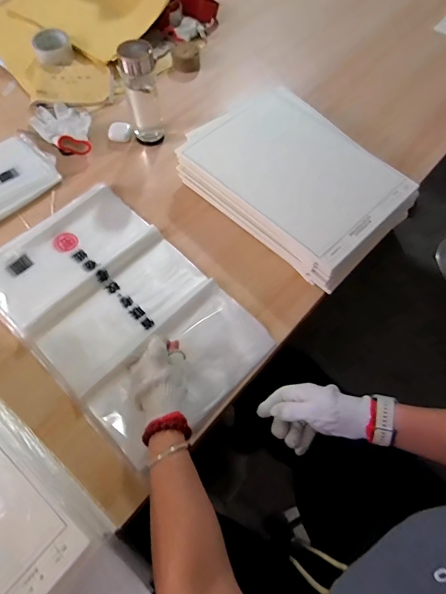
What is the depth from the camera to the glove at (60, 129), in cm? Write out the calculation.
Edge pixels: (29, 122), (91, 122)
True span across the line of sight ≈ 13.6 cm
Apparent span = 91 - 29 = 62 px
Focal length ≈ 370 px
Depth = focal length · true span / apparent span = 370 · 13.6 / 62 = 81.2 cm
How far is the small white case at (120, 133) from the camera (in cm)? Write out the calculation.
Edge pixels: (107, 133), (133, 133)
True span across the line of sight ≈ 6.0 cm
Apparent span = 133 - 107 = 26 px
Depth = focal length · true span / apparent span = 370 · 6.0 / 26 = 85.4 cm
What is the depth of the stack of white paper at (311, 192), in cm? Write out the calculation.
Edge pixels: (214, 119), (375, 246)
True span across the line of sight ≈ 40.2 cm
Apparent span = √((375 - 214)² + (246 - 119)²) = 205 px
Depth = focal length · true span / apparent span = 370 · 40.2 / 205 = 72.6 cm
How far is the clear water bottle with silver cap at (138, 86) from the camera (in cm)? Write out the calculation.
Edge pixels: (132, 40), (147, 145)
True span across the line of sight ≈ 21.6 cm
Apparent span = √((147 - 132)² + (145 - 40)²) = 106 px
Depth = focal length · true span / apparent span = 370 · 21.6 / 106 = 75.4 cm
